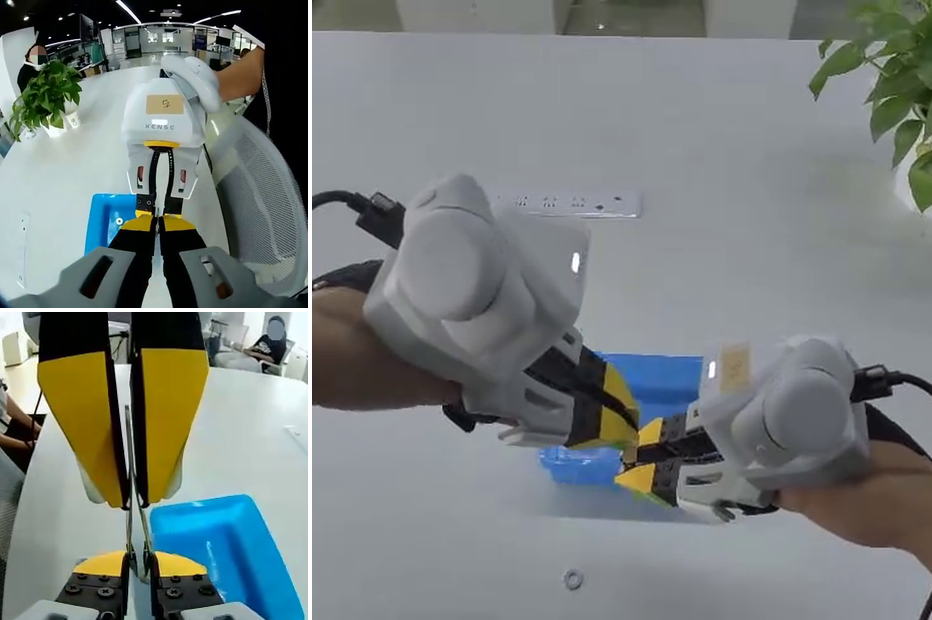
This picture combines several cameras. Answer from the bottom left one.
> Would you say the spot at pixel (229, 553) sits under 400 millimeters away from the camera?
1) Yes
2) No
1
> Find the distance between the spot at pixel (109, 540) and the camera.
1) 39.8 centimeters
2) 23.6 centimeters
2
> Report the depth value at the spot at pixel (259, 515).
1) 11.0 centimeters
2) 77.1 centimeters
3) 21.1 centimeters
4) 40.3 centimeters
3
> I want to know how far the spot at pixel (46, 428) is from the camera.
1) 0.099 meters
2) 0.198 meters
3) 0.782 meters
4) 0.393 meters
4
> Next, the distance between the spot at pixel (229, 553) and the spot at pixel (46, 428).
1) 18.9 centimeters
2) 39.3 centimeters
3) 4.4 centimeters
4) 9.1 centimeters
2
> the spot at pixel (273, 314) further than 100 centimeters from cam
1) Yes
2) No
1
